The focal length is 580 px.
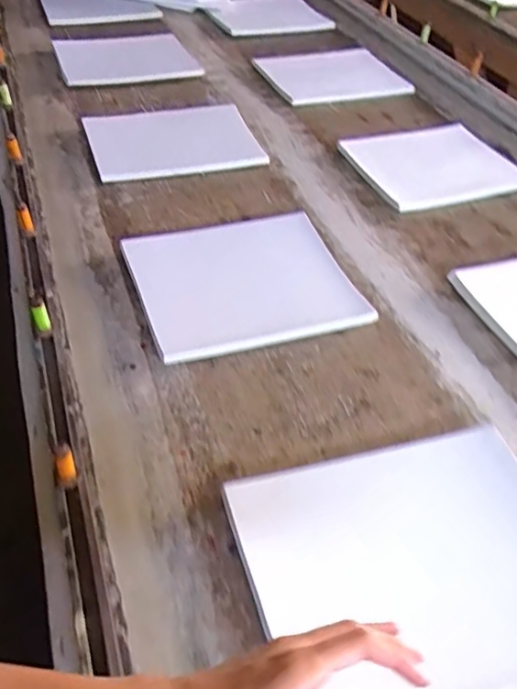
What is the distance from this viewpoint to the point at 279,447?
57.5 centimetres

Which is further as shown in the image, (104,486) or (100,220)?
(100,220)

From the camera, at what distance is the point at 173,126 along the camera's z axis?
3.304 ft

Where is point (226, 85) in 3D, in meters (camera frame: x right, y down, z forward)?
(-0.066, -0.528, 1.190)

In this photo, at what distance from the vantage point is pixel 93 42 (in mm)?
1277

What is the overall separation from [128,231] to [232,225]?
145 mm

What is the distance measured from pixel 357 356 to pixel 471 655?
317 mm

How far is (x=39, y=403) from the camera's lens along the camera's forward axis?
0.569 metres

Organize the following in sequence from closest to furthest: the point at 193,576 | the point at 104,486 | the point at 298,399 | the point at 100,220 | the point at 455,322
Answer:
the point at 193,576
the point at 104,486
the point at 298,399
the point at 455,322
the point at 100,220

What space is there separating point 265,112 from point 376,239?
0.440 metres

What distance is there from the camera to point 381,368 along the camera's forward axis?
649 millimetres

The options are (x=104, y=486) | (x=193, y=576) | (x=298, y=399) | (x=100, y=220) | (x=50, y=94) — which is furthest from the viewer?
(x=50, y=94)

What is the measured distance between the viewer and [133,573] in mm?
480

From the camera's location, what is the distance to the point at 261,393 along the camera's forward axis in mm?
620

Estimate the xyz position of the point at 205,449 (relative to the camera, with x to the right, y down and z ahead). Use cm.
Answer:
(-5.2, 10.2, 56.3)

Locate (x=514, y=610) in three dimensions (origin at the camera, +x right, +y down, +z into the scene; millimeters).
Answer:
(196, 204, 450)

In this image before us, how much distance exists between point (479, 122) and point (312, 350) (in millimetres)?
778

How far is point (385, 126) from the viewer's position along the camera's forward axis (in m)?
1.077

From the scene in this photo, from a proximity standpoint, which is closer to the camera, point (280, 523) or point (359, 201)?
point (280, 523)

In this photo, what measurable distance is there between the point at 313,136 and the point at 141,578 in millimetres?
821

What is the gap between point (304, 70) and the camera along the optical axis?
1.237 meters

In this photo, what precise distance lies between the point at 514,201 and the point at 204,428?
2.090 feet

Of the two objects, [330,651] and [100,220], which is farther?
[100,220]
